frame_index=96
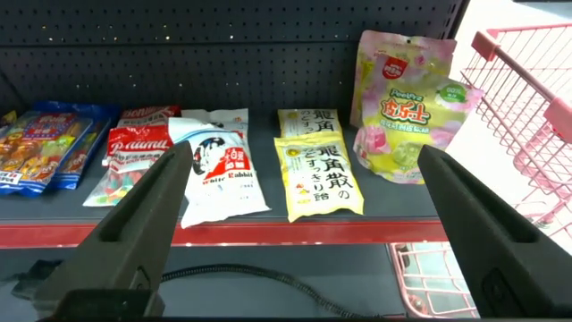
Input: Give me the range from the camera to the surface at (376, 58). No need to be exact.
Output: About 47 centimeters
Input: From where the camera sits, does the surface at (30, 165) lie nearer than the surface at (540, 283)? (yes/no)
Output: No
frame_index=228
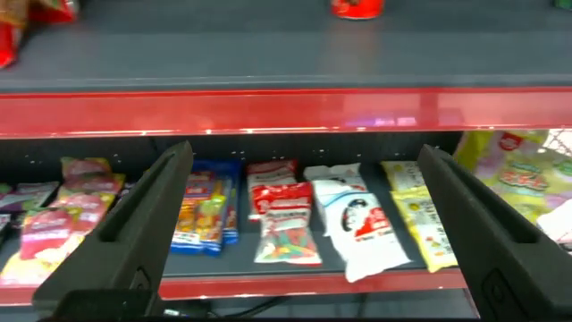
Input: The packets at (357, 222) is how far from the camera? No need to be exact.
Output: About 55 centimeters
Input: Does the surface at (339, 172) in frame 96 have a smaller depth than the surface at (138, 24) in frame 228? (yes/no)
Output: No
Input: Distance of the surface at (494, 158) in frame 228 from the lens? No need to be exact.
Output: About 56 centimeters
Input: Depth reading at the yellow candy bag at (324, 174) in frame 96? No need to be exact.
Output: About 48 centimeters
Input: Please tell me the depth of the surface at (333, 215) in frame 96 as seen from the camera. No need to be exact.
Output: About 45 centimeters
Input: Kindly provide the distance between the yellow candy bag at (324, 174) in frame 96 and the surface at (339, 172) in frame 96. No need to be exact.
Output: About 3 centimeters
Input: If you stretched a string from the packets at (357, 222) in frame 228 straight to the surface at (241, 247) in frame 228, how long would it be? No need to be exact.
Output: About 23 centimeters
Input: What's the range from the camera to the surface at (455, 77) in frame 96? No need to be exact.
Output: About 53 centimeters
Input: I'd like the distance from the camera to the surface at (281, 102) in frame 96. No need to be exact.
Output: About 62 centimeters
